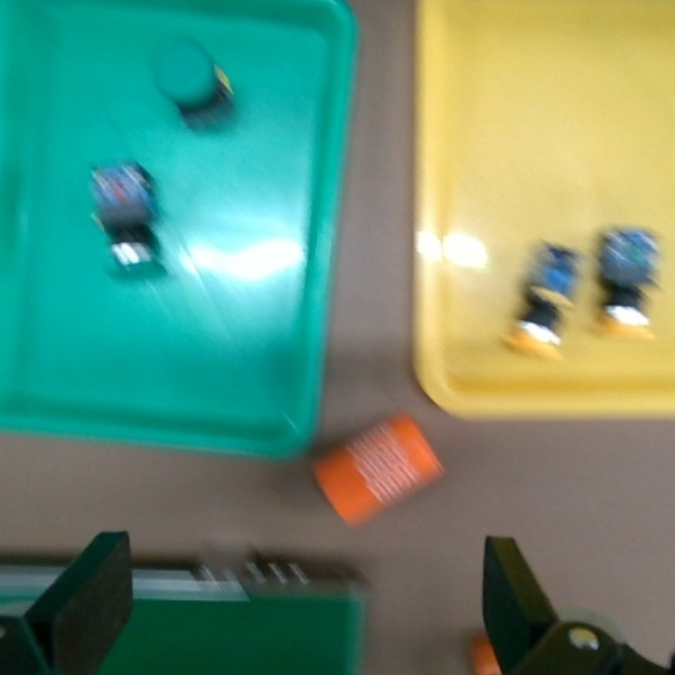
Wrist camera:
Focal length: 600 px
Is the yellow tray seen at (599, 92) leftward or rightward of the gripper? right
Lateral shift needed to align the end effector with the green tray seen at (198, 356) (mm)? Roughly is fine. 103 mm left
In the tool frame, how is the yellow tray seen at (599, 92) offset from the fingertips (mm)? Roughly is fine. 201 mm right / 206 mm up / 313 mm forward
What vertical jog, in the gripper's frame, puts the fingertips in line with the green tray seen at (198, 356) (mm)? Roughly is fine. 7 mm up
